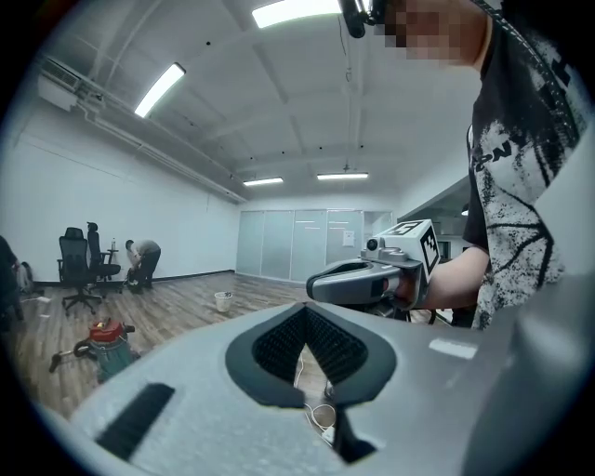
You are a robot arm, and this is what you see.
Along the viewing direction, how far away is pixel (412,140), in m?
2.536m
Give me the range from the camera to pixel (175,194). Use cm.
286.2cm
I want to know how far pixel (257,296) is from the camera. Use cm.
291.5cm
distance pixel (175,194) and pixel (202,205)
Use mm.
929mm
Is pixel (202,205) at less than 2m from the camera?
nope
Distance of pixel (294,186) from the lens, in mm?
4790mm
